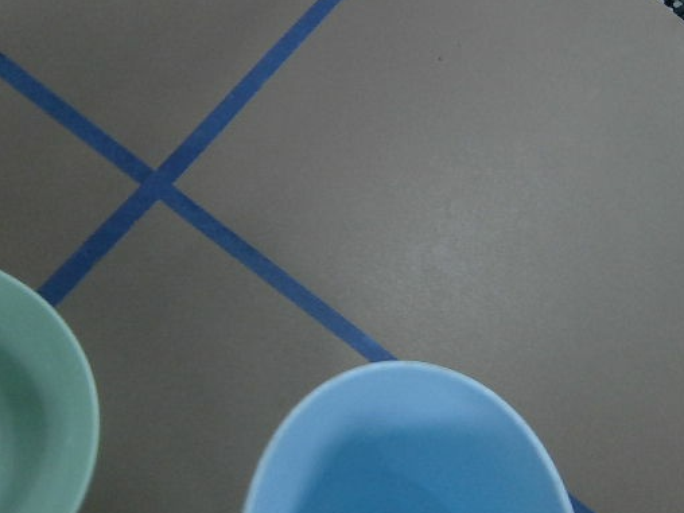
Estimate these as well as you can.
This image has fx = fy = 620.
point [76, 374] depth estimate: 21.3 cm
distance between point [129, 424] and point [271, 206]: 12.0 cm
farthest of point [247, 121] and point [240, 385]: Point [247, 121]
